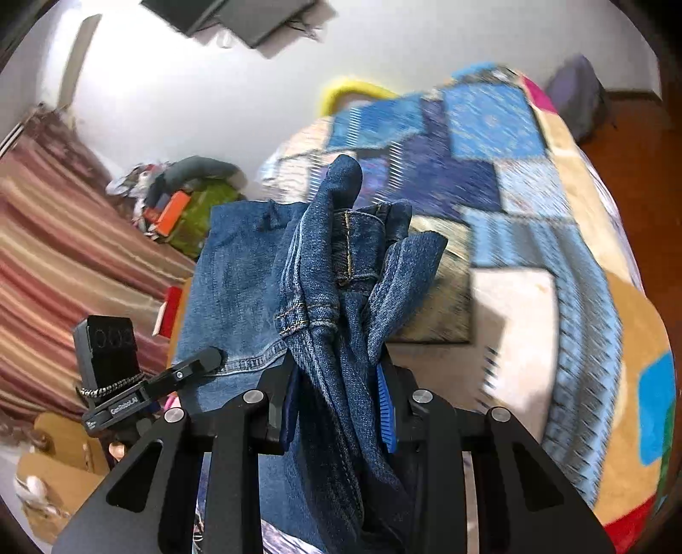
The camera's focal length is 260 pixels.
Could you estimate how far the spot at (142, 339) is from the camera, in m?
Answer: roughly 1.277 metres
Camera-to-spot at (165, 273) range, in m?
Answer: roughly 1.511 metres
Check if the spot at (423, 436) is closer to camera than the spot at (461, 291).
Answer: yes
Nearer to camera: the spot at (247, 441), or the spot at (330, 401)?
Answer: the spot at (247, 441)
